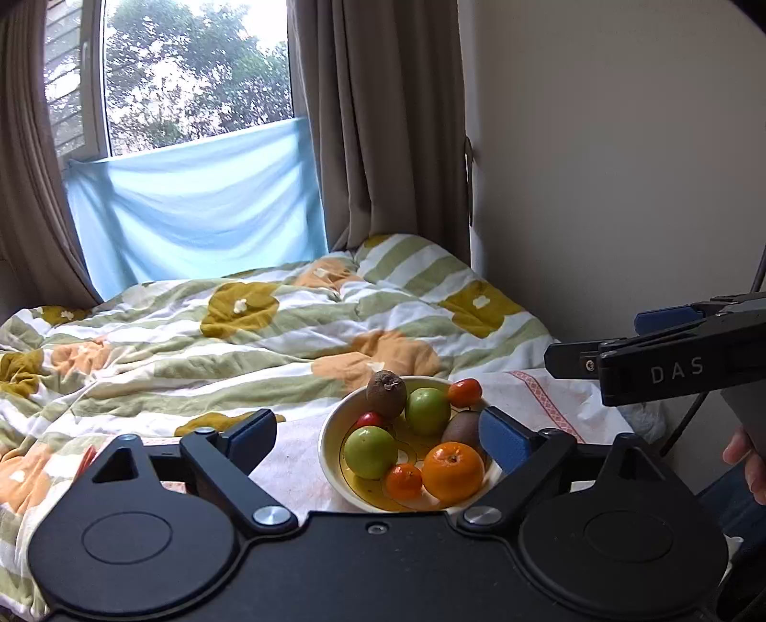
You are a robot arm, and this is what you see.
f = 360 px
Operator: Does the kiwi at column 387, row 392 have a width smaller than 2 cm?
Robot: no
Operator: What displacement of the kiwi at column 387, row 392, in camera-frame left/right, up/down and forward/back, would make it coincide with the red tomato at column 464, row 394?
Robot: right 8.5 cm; down 0.3 cm; back 0.1 cm
